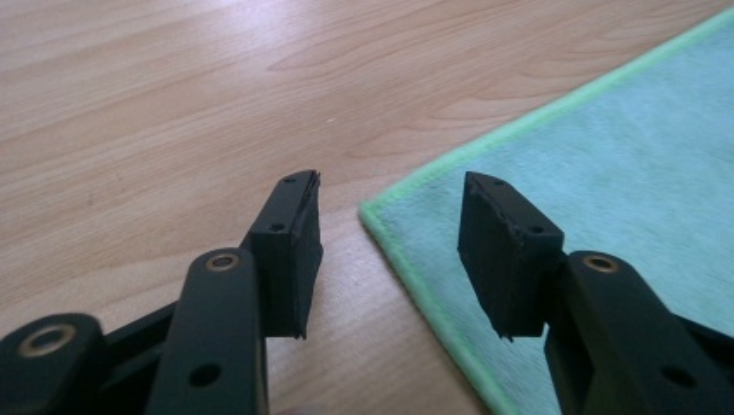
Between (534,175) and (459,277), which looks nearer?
(459,277)

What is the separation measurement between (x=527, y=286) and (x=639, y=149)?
12.3 centimetres

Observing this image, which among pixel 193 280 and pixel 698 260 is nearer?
pixel 193 280

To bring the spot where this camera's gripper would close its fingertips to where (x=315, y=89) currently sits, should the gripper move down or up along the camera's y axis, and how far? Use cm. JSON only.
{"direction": "up", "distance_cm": 4.6}

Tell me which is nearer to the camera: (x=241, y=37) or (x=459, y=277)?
(x=459, y=277)

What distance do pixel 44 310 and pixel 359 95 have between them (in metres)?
0.133

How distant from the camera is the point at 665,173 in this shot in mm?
154

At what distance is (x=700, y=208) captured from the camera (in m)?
0.148

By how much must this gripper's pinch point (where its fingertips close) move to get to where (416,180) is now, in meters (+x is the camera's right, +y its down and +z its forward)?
(0.014, -0.006, 0.036)

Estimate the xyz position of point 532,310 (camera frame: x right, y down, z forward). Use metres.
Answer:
(0.034, 0.021, 0.078)

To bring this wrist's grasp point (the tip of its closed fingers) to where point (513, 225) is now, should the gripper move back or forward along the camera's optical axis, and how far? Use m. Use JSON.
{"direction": "back", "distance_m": 0.030}

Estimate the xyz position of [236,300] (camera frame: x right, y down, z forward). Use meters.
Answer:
(-0.022, 0.015, 0.062)

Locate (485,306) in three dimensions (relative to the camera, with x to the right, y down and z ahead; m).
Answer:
(0.028, 0.023, 0.089)

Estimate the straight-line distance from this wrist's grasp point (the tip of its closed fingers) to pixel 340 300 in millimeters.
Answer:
40

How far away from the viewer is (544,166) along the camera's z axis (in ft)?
0.495

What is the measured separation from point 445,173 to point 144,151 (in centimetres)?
11.5

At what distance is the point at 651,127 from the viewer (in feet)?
0.538

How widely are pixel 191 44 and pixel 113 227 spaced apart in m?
0.089

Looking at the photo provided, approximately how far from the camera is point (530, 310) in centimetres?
7.8

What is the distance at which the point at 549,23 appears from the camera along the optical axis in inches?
7.46

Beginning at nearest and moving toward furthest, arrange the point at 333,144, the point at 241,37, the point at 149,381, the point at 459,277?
1. the point at 149,381
2. the point at 459,277
3. the point at 333,144
4. the point at 241,37

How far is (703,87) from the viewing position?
6.98 inches

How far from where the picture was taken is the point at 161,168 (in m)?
0.138

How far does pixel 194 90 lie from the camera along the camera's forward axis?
155 millimetres

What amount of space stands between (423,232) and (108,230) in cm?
10.8

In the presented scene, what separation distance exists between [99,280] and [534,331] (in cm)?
12.8

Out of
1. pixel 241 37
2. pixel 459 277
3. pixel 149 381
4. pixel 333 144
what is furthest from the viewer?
pixel 241 37
